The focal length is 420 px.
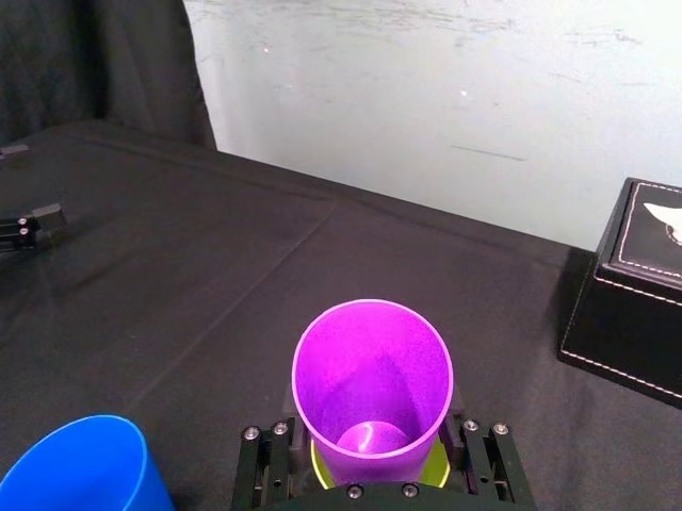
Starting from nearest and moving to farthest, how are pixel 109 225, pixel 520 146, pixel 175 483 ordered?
1. pixel 175 483
2. pixel 109 225
3. pixel 520 146

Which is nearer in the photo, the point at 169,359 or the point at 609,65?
the point at 169,359

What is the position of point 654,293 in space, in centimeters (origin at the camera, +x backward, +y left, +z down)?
(-24.6, -18.3, 1.8)

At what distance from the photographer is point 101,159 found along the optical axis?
631mm

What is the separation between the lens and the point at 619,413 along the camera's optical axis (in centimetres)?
28.2

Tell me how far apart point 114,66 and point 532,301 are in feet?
2.775

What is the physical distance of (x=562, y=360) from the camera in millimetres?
315

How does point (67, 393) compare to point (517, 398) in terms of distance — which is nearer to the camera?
point (517, 398)

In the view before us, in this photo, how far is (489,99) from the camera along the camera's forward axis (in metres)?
0.634

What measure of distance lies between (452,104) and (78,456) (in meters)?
0.653

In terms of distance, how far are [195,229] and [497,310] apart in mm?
332

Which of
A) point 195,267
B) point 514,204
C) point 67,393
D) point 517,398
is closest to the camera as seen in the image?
point 517,398

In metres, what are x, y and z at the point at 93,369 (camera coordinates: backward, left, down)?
(-0.332, 0.201, 0.086)

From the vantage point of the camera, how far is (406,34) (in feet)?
2.121

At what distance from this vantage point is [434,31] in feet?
2.036

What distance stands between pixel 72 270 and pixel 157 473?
1.007ft

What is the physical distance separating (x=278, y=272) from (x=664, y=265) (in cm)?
30.5

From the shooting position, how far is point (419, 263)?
41.0cm

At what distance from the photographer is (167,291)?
15.72 inches

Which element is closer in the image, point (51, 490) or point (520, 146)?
point (51, 490)

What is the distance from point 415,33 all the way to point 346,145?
250 mm

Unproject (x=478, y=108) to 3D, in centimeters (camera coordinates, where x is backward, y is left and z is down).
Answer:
(-64.9, -20.8, -24.0)

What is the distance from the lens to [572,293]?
36.9 cm
